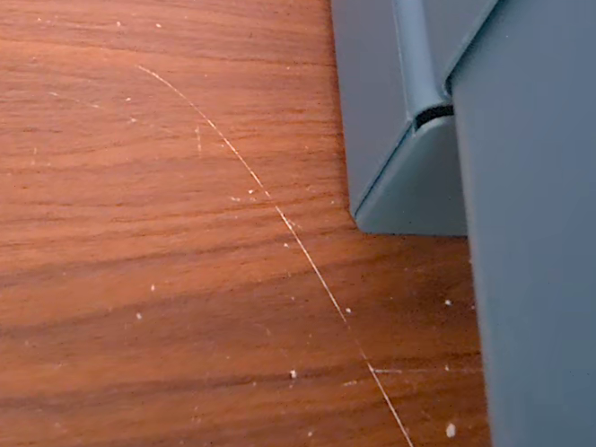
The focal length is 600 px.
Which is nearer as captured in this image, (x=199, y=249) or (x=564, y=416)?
(x=564, y=416)

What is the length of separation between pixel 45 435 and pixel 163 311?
0.05 metres

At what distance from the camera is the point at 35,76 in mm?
221

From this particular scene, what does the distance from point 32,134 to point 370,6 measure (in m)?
0.12

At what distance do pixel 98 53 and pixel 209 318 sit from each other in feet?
0.34

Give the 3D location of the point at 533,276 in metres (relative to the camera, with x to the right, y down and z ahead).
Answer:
(0.042, 0.009, 0.108)

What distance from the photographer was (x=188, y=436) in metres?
0.19

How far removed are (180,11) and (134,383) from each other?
140 millimetres

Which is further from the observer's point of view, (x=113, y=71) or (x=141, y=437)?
(x=113, y=71)

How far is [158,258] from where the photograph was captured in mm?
207

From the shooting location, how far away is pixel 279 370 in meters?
0.20

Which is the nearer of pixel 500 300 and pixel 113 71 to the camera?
pixel 500 300

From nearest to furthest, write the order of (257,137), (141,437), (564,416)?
(564,416) → (141,437) → (257,137)

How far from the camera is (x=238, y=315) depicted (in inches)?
8.08

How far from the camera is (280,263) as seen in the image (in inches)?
8.50

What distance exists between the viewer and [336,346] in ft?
0.69

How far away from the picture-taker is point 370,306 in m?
0.22

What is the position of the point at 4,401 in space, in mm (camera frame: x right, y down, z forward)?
(-87, 50, 180)

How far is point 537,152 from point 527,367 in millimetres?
36

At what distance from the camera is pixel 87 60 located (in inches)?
9.00

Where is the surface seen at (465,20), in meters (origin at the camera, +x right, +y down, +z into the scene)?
(0.037, -0.042, 0.133)

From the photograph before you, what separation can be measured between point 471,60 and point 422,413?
120 mm

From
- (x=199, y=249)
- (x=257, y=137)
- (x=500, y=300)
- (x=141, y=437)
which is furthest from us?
(x=257, y=137)
